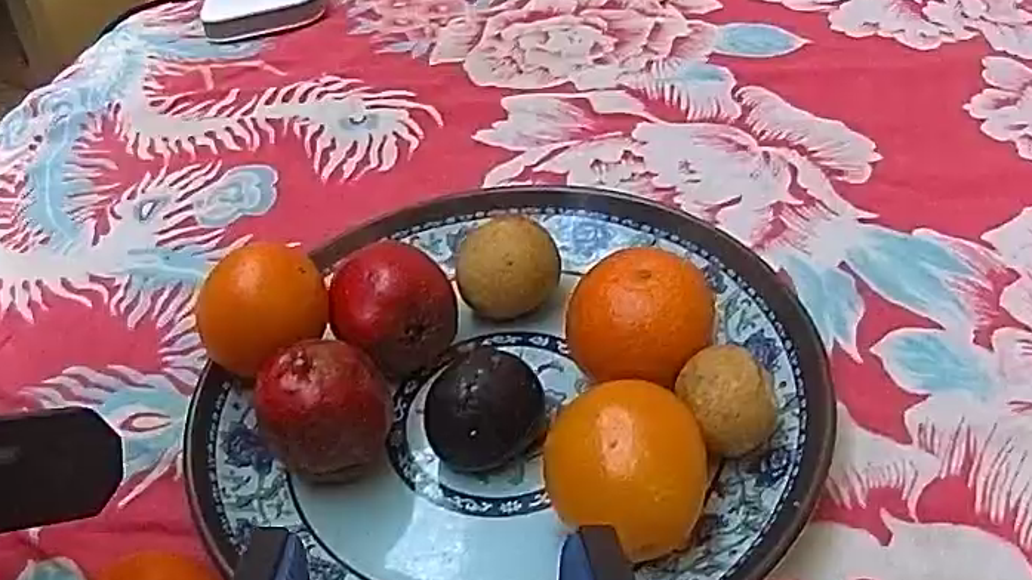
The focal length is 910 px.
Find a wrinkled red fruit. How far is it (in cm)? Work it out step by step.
Location: (317, 395)
Edge pixels: (322, 341), (322, 478)
Size in the image = 478 - 341 = 137 px
True size ~ 3.0 cm
Distance from the camera = focal length * true size / size in the image = 910 * 3.0 / 137 = 19.9 cm
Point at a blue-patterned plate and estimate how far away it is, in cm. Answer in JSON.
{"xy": [433, 562], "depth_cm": 18.8}
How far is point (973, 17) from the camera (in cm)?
34.2
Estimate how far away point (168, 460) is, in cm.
22.3
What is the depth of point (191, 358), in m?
0.252
